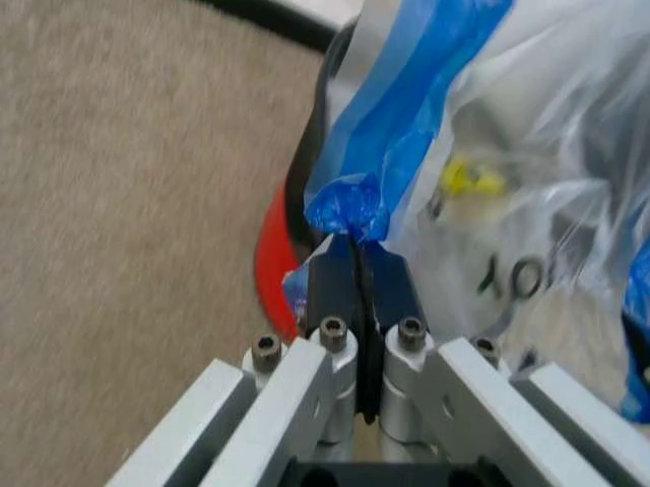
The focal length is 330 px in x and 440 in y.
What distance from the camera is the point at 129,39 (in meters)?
0.45

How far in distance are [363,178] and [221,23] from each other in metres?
0.51

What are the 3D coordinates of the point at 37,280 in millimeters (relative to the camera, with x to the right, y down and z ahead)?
(-305, 27, 346)

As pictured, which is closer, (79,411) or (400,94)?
(400,94)

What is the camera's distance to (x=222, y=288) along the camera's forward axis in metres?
0.44

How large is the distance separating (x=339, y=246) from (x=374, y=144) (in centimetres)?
3.2

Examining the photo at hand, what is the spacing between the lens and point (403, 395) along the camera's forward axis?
0.09 metres

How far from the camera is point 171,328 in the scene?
0.40 metres

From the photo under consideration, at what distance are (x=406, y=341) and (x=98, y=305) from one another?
1.294ft

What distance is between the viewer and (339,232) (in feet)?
0.42

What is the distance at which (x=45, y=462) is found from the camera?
318 mm

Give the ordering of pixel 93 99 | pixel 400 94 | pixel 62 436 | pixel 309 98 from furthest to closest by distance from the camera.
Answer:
pixel 309 98 > pixel 93 99 > pixel 62 436 > pixel 400 94

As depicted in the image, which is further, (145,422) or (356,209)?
(145,422)

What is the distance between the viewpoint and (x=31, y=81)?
15.23 inches

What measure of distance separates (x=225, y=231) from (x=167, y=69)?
0.20m

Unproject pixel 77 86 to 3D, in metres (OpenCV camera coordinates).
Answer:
(-0.309, -0.150, 0.408)

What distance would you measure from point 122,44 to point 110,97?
67 mm

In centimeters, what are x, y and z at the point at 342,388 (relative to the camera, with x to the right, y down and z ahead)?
(0.5, 2.9, 8.8)

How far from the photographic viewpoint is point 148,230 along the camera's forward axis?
409 millimetres

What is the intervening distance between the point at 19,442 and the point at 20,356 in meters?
0.06

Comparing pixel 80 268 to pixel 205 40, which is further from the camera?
pixel 205 40

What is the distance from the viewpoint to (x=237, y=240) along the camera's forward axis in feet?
1.51

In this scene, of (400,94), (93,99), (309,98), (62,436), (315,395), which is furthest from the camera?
(309,98)
